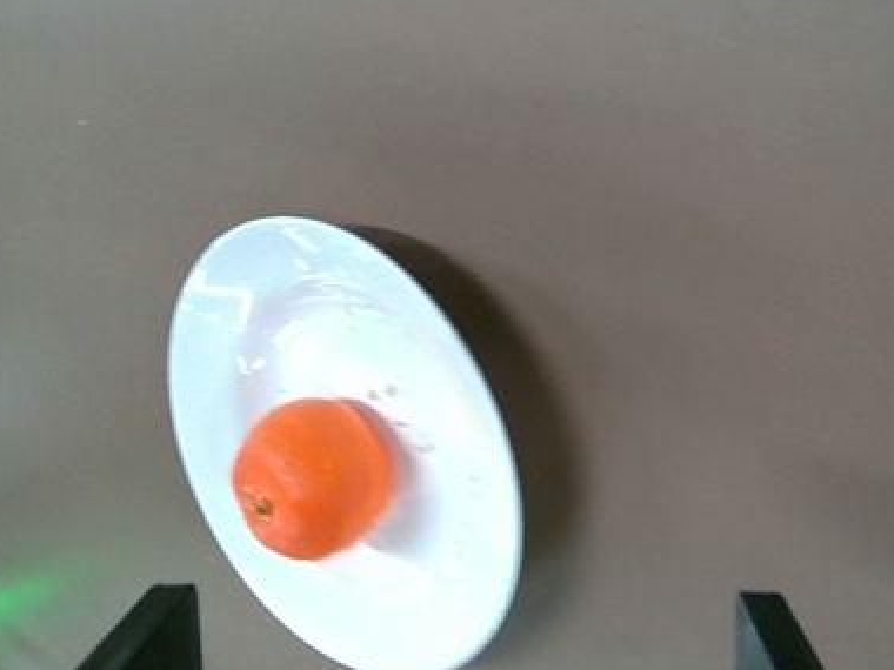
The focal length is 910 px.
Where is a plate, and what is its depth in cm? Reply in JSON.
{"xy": [297, 311], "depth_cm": 44.1}
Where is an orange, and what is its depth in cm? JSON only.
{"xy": [311, 478], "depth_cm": 39.7}
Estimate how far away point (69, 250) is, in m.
0.567
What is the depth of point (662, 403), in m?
0.354
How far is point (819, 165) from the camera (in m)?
0.300
